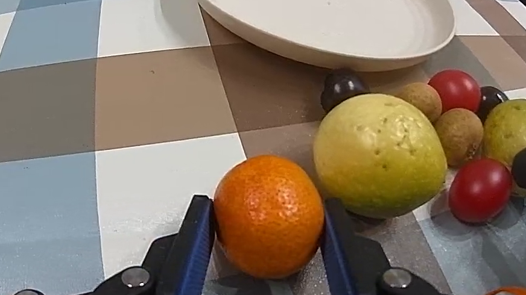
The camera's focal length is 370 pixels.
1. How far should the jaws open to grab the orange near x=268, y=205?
3.2 cm
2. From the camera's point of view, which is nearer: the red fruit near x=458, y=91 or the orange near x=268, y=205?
the orange
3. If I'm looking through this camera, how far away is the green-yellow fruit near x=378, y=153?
12.1 cm
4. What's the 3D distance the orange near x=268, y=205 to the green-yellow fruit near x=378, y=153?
4.3 cm
